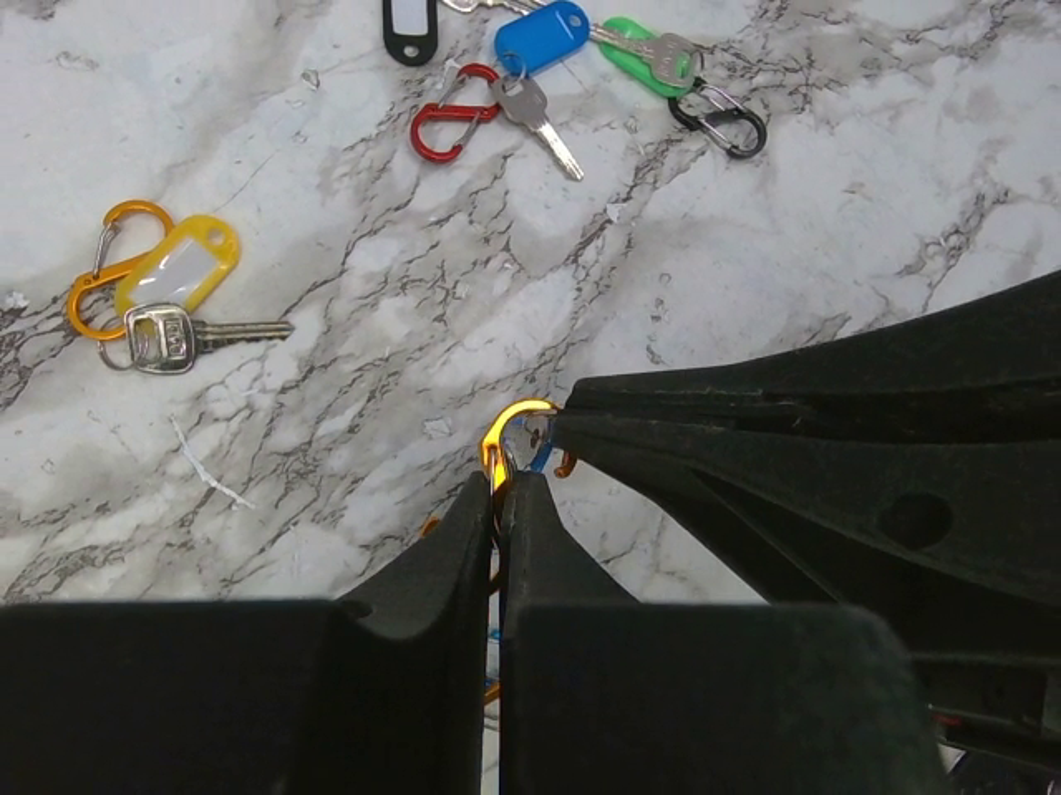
Pick the item nearer the photo's right edge: the blue-tagged key at 539,40 or the black clip? the black clip
Working up from the photo's lower edge, would the green-tagged key at 627,28 be met later than the yellow-tagged key at 196,255? yes
If someone meant to list the black clip and the blue-tagged key at 539,40 from right to left but mistakenly went left to right, which would they name first, the black clip or the blue-tagged key at 539,40? the blue-tagged key
Suppose the yellow-tagged key at 196,255 gets bumped rightward in the photo. Does that move it toward the centre? yes
